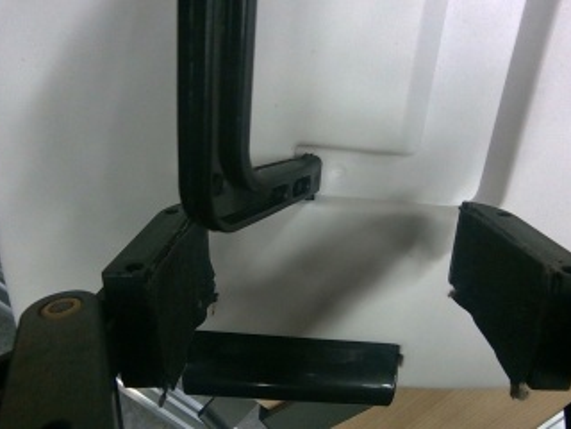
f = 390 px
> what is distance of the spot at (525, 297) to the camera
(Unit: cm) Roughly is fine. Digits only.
7
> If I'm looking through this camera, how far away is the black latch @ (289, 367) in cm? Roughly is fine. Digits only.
12
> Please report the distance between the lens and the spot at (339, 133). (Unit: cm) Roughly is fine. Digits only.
11
